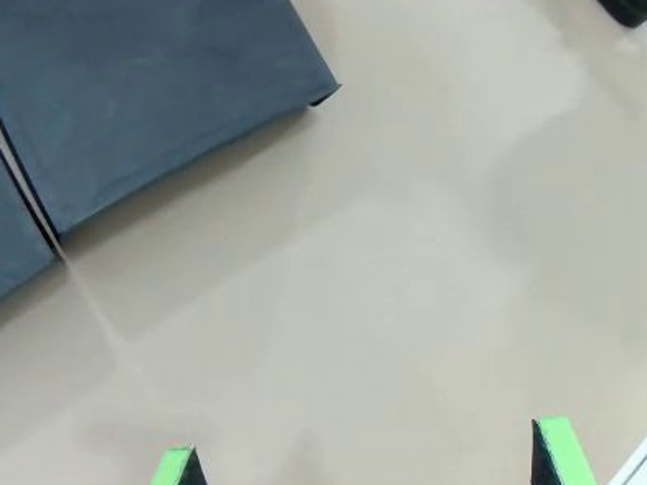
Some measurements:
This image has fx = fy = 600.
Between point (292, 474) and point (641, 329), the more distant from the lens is point (641, 329).
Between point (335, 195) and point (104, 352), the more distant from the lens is point (335, 195).
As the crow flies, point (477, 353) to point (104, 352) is 0.269 metres.
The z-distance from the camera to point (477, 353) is 0.435 metres.
